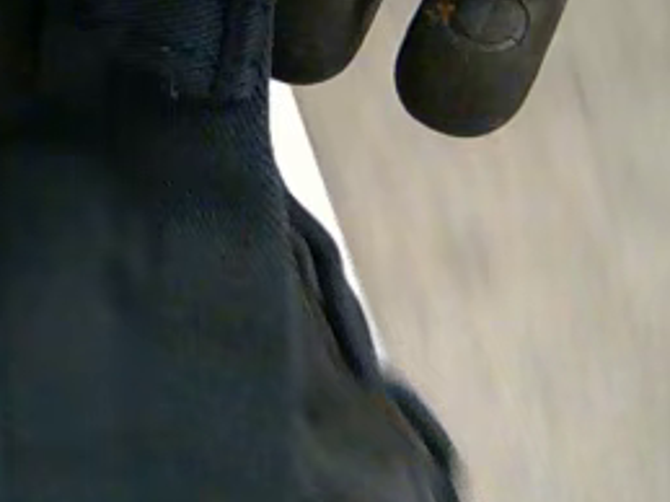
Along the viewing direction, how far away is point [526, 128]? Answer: Estimated at 634 mm.
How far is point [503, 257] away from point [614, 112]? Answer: Just about 106 mm.
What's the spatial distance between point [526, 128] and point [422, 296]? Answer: About 120 mm apart.
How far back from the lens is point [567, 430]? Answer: Roughly 628 mm.
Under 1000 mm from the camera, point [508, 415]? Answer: yes
